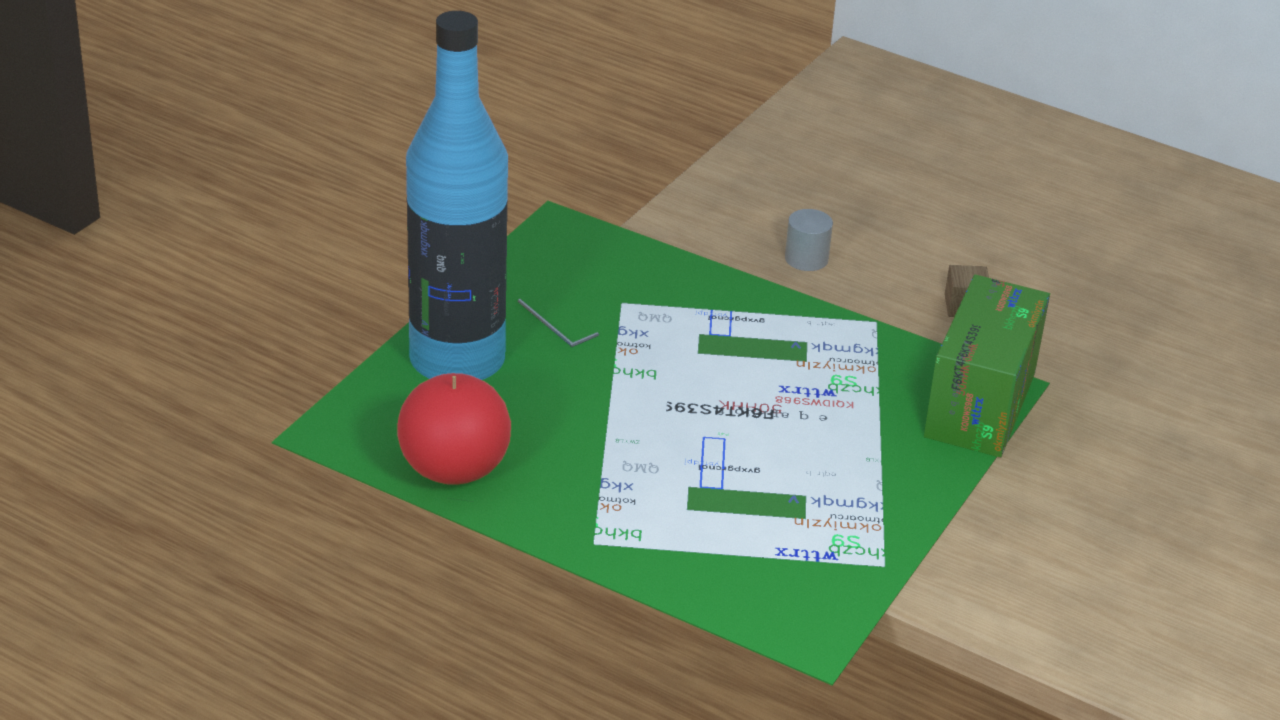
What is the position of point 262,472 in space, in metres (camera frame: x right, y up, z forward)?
(-0.444, -0.132, 2.701)

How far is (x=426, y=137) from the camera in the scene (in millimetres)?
1685

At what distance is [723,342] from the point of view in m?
1.856

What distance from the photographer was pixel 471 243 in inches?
67.66

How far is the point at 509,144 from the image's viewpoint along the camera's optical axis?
3.297 metres

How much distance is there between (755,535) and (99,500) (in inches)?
47.47

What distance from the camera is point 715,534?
5.482 ft

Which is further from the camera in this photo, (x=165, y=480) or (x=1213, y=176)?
(x=165, y=480)

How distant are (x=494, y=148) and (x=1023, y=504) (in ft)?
1.558

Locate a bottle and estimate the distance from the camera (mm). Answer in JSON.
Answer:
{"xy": [457, 218], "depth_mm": 1702}

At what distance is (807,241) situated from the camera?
6.319ft

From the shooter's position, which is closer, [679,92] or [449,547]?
[449,547]

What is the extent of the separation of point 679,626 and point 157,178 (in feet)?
3.648

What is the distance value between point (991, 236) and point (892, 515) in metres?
0.394

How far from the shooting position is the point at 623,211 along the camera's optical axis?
3.174 m

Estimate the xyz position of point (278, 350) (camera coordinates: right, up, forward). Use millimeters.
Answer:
(-455, 12, 2888)

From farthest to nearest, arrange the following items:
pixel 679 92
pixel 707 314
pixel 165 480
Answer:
pixel 679 92, pixel 165 480, pixel 707 314

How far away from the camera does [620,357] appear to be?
72.20 inches
